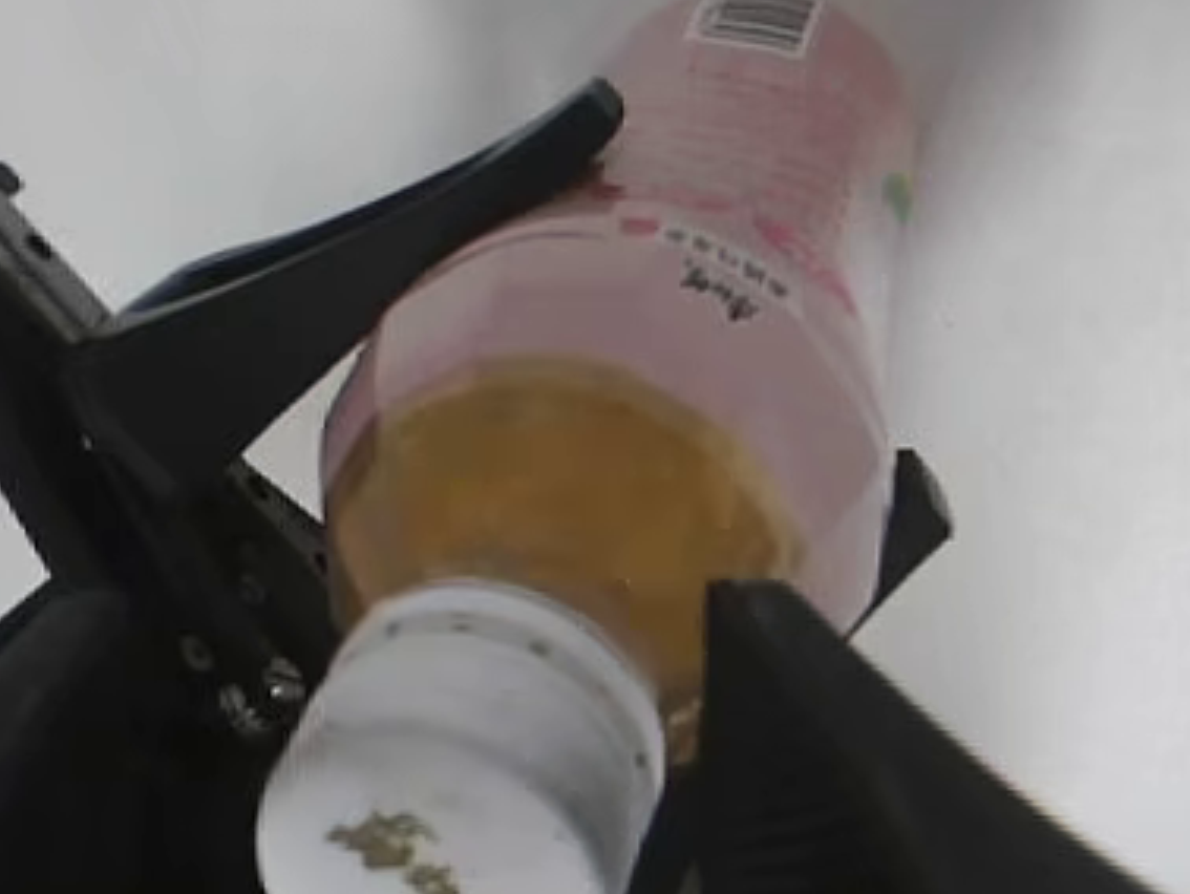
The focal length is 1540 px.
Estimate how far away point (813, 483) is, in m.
0.160
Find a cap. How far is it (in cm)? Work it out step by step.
Pixel: (467, 782)
Endpoints: (290, 746), (634, 861)
Apparent span = sqrt((634 - 290)^2 + (861 - 746)^2) = 363 px
Real span ≈ 2.8 cm
Distance = focal length * real span / apparent span = 1540 * 2.8 / 363 = 11.9 cm
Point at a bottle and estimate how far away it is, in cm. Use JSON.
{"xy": [612, 413], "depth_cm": 15.2}
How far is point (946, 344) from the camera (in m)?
0.320
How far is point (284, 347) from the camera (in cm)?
19.5
